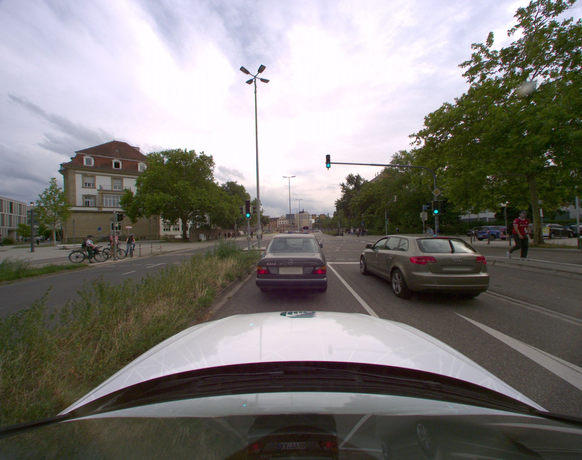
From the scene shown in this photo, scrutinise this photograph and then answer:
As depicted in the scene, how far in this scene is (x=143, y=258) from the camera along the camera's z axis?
15734 mm

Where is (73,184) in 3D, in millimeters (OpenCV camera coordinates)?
(-43374, -8514, 42662)

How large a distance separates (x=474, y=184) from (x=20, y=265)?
25.7 metres

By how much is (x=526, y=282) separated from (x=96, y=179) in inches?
2438

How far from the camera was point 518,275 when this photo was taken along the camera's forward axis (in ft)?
21.8

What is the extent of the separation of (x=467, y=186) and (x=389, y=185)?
88.8 feet

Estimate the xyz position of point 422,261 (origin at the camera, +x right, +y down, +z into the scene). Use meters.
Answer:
(2.59, 0.65, 4.42)

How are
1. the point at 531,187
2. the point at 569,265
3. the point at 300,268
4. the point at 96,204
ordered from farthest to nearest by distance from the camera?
the point at 96,204, the point at 531,187, the point at 569,265, the point at 300,268

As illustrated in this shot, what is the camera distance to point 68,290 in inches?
253

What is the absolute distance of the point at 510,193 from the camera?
16.6 metres

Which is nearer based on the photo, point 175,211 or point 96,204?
point 175,211

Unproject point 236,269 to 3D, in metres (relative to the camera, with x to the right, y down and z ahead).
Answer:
(-1.84, 1.27, 6.84)

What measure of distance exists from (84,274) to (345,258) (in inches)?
476

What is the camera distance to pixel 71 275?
927 cm

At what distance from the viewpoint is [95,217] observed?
4192 cm

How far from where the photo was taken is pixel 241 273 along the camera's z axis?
667 centimetres

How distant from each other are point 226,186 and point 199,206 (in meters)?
31.8

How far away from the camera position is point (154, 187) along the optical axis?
34035 millimetres

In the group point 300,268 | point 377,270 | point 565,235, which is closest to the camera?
point 300,268

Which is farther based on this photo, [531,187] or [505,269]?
[531,187]

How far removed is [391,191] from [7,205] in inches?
4039

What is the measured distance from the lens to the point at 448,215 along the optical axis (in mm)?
36358

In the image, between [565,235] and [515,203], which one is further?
[565,235]
